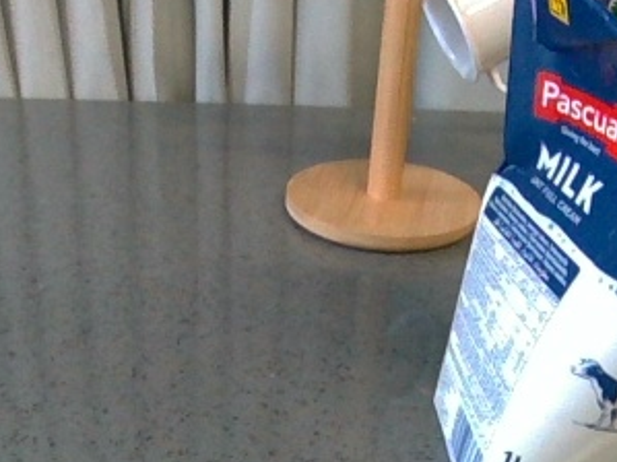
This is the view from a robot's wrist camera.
How far from the camera would you say the surface at (341,38) is in centimeters?
72.4
If I'm looking through this camera, how far away is the surface at (256,9) in centimeters?
70.9
Need depth of the surface at (199,87) from the camera. Use centimeters.
75.0
